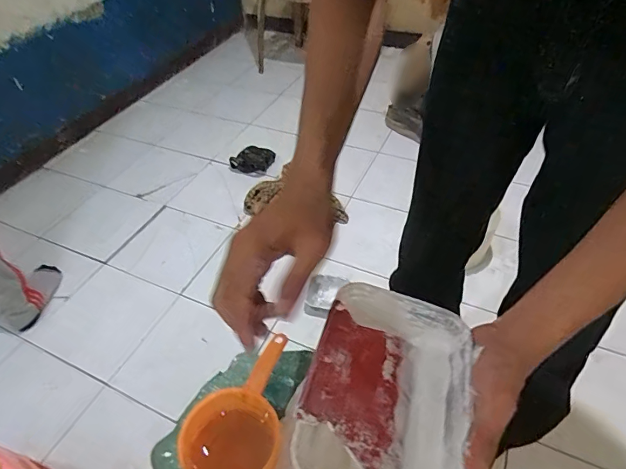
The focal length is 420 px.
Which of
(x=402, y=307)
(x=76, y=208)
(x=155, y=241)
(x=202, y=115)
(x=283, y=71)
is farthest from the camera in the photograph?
(x=283, y=71)

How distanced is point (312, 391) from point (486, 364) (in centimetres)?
13.2

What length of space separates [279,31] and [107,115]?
1037 mm

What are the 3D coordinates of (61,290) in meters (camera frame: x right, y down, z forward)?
(-0.717, 0.160, 1.170)

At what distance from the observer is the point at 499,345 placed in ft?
1.07

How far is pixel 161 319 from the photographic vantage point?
1109mm

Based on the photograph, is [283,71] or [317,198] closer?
[317,198]

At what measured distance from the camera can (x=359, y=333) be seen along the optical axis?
13.70 inches

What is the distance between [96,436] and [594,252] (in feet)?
3.29

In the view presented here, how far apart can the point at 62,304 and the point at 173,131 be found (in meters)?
1.03

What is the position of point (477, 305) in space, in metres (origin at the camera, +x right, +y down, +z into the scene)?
(0.474, 0.205, 1.235)

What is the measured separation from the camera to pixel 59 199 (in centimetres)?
148.2

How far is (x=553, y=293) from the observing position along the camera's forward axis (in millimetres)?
341

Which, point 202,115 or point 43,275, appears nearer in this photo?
point 43,275

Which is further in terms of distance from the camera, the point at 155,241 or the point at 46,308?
the point at 155,241

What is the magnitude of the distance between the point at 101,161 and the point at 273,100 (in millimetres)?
952

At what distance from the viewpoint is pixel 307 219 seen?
0.33m

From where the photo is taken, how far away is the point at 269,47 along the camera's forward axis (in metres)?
2.26

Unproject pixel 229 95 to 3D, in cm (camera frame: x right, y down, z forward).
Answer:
(-43.5, -72.3, 217.3)

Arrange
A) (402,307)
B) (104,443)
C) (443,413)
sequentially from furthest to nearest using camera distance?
1. (104,443)
2. (402,307)
3. (443,413)

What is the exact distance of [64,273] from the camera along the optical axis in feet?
3.96

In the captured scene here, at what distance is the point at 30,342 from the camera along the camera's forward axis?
105.6cm

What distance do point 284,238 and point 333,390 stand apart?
0.12 metres
